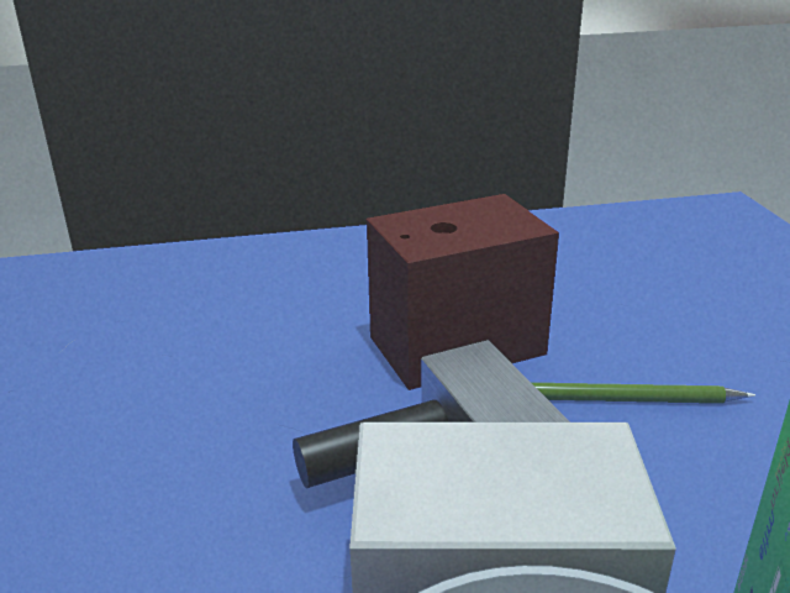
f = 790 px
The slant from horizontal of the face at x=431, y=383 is 90 deg.
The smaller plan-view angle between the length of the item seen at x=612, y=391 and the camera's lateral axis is 3 deg.
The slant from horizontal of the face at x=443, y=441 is 0 deg.
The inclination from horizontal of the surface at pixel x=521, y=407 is 0 deg.
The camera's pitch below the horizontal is 30 deg.
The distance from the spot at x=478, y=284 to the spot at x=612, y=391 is 3 inches.
